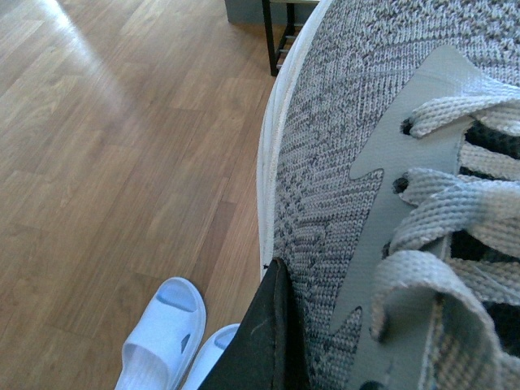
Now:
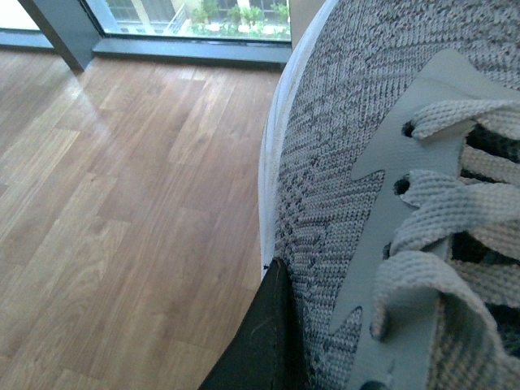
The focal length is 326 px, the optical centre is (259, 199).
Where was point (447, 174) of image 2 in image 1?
moved
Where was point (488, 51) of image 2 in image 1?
moved
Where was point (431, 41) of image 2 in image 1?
moved
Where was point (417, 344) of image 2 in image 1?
on the gripper
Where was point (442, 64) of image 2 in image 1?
moved
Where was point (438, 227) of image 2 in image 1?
moved
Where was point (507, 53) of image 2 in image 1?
moved
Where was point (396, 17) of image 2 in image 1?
moved
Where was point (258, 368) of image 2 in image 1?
on the gripper
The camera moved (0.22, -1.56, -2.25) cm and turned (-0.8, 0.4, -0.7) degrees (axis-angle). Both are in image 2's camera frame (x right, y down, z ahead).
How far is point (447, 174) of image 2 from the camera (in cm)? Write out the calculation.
In image 1: it moved, so can't triangulate
Depth by eye: about 6.5 cm
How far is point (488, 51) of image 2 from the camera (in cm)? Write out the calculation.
In image 1: it moved, so can't triangulate
Depth by eye: about 7.6 cm
